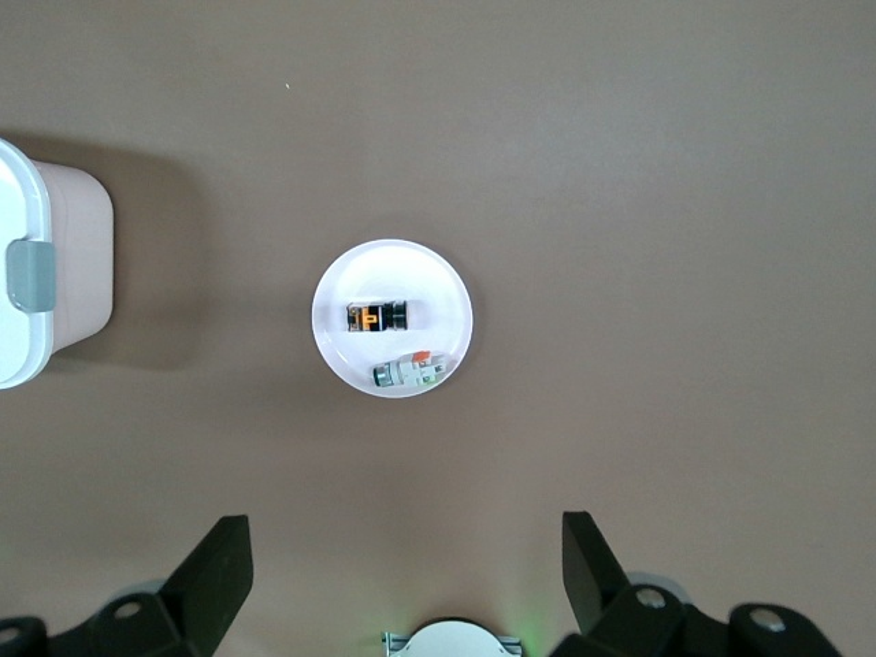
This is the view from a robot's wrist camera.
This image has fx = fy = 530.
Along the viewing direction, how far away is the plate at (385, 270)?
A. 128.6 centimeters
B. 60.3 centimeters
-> B
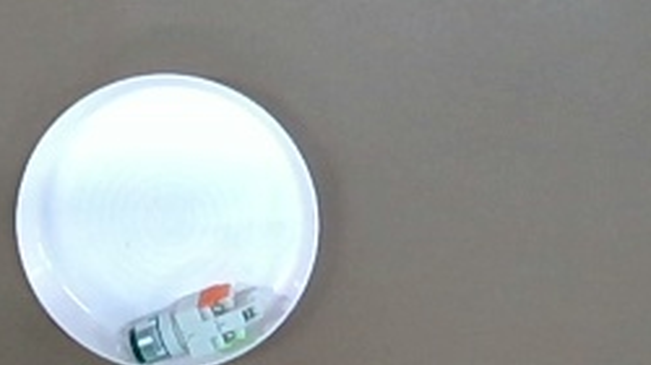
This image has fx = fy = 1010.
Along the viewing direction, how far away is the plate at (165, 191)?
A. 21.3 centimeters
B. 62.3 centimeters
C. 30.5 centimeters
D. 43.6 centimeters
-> B
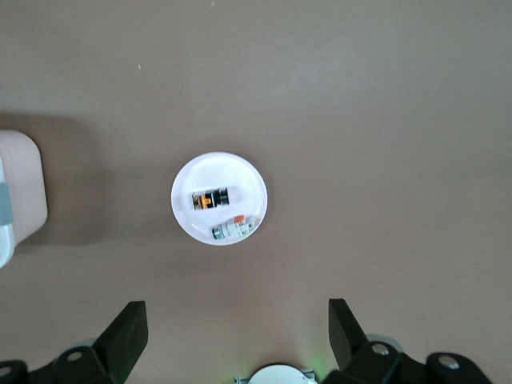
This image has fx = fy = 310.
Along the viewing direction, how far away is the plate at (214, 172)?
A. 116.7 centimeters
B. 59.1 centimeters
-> B
